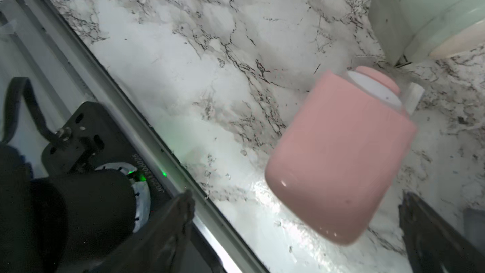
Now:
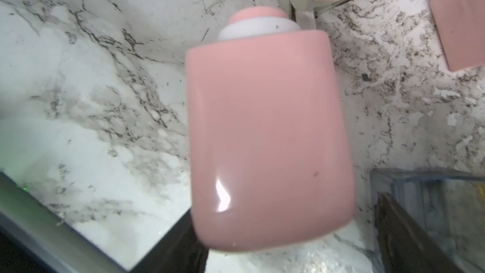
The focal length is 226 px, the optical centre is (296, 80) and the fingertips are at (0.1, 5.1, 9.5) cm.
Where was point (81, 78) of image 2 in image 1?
[226, 93]
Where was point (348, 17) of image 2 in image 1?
[445, 63]
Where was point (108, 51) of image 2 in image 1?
[245, 75]
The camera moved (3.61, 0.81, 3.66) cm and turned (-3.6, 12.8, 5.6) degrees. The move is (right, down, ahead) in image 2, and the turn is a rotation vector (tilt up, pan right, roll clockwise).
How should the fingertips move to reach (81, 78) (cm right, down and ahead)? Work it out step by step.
In image 1: (226, 93)
Lens distortion: small
Without the rotation = (226, 93) rotated by (3.6, -12.8, -5.6) degrees = (167, 89)
Parallax in x = 167 - 81 = 86 px
Pixels from centre = 167 - 296 = -129 px
Depth = (focal length × move right - pixels from centre × move ahead) / parallax = (226 × 3.61 - (-129) × 3.66) / 86 = (815.86 - (-472.14)) / 86 = 1288 / 86 = 15.0 cm
Right of the camera = (x - centre x) × depth / focal length = (81 - 296) × 15.0 / 226 = -14.3 cm
Down from the camera = (y - centre y) × depth / focal length = (78 - 80) × 15.0 / 226 = -0.1 cm
Offset = (right, down, depth) - fingertips = (-14.3, -0.1, 15.0) - (0.1, 5.1, 9.5) = (-14.4, -5.2, 5.5) cm
Would closing now pinch that exact spot? no
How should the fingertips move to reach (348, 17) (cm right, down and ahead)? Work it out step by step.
In image 1: (445, 63)
Lens distortion: small
Without the rotation = (445, 63) rotated by (3.6, -12.8, -5.6) degrees = (379, 40)
Parallax in x = 379 - 348 = 31 px
Pixels from centre = 379 - 296 = 83 px
Depth = (focal length × move right - pixels from centre × move ahead) / parallax = (226 × 3.61 - 83 × 3.66) / 31 = (815.86 - 303.78) / 31 = 512.08 / 31 = 16.5 cm
Right of the camera ≈ 3.8 cm
Down from the camera ≈ -4.3 cm
Offset = (right, down, depth) - fingertips = (3.8, -4.3, 16.5) - (0.1, 5.1, 9.5) = (3.7, -9.4, 7.0) cm
Would closing now pinch that exact spot? no
